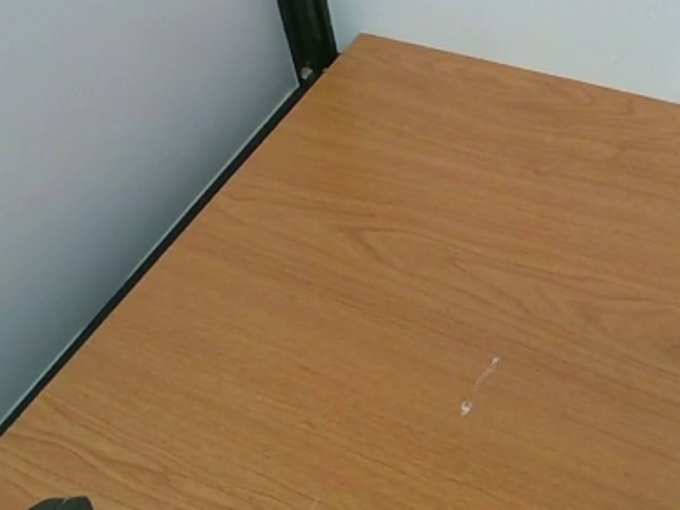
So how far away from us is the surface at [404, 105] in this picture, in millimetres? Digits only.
539
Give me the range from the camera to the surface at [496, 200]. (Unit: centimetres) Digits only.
46.1
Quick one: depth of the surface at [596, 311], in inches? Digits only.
15.4
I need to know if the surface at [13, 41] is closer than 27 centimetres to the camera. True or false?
false
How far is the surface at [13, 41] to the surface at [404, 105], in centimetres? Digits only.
25.7
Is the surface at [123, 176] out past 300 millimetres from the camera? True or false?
true
